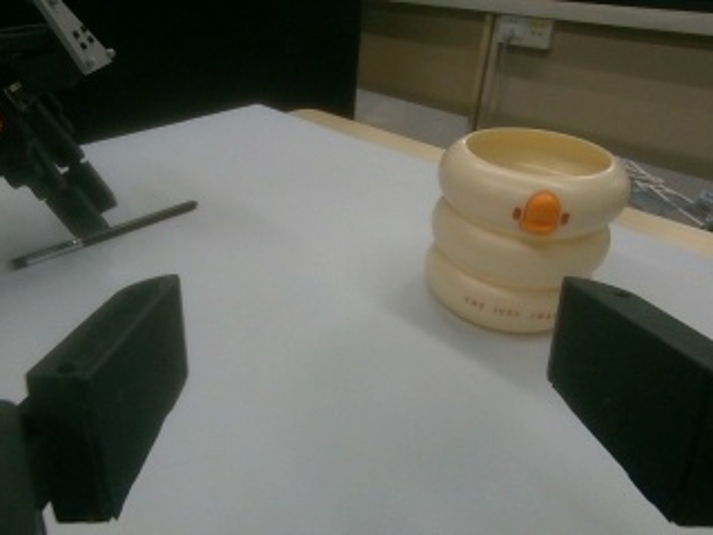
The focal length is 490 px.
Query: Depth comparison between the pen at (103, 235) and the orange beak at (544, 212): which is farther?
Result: The pen.
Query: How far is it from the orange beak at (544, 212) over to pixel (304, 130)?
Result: Approx. 0.415m.
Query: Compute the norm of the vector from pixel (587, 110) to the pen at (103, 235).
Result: Approx. 1.452m.
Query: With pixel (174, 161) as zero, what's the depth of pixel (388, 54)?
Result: Approx. 1.343m.
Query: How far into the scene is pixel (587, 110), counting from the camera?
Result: Approx. 1.451m.
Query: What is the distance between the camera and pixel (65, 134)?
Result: Approx. 0.321m.
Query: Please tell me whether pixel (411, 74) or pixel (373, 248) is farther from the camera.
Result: Pixel (411, 74).
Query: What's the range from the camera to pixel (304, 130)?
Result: Approx. 0.601m.
